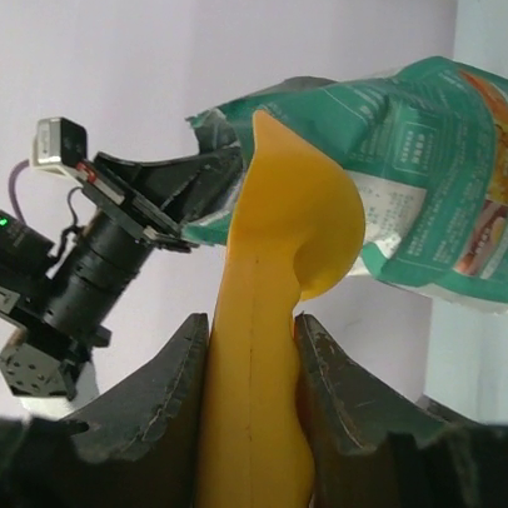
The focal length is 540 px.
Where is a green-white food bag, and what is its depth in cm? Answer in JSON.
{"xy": [449, 143], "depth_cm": 35.1}
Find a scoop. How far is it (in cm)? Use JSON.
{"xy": [294, 237], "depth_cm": 16.7}
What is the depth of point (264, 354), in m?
0.114
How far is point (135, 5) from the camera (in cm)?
93.9
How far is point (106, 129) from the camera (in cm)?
92.4
